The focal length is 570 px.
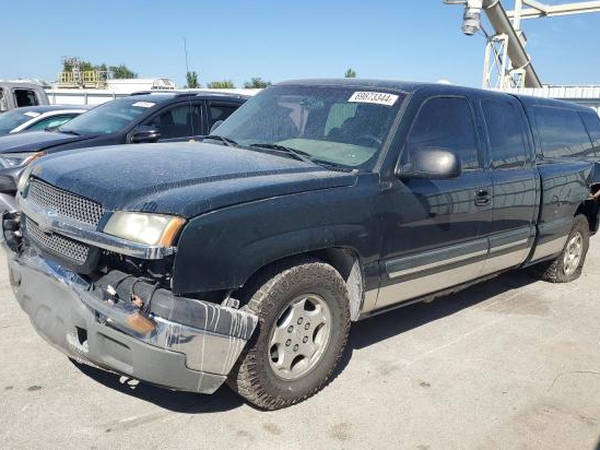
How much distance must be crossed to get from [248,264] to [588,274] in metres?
5.54

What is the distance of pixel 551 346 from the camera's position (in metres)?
4.54

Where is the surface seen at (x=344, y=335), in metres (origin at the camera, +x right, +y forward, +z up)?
(0.28, 3.53, -0.68)

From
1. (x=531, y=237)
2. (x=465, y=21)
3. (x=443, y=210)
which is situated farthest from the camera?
(x=465, y=21)

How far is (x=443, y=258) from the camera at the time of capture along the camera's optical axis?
411 cm

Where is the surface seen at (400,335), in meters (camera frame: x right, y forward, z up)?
(0.80, 4.55, -0.89)

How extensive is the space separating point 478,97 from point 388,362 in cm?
221

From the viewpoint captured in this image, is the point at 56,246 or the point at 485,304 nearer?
the point at 56,246

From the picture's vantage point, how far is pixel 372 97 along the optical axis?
3971mm

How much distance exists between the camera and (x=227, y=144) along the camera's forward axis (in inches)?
165

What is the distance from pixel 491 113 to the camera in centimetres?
466

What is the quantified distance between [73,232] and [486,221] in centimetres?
302

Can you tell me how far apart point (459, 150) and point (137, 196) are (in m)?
2.49

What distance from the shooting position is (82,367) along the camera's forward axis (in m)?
3.70

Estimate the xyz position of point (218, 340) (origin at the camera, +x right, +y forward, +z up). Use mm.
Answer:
(-394, 2761, -555)

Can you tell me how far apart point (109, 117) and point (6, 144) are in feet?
4.03

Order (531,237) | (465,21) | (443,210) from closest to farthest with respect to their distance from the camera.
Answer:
(443,210), (531,237), (465,21)

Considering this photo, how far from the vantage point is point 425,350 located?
14.1 ft

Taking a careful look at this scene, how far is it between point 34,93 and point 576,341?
40.1 feet

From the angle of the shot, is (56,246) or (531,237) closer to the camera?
(56,246)

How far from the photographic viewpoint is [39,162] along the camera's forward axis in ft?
11.7

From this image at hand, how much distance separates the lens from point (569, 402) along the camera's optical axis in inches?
144

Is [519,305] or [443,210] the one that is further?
[519,305]
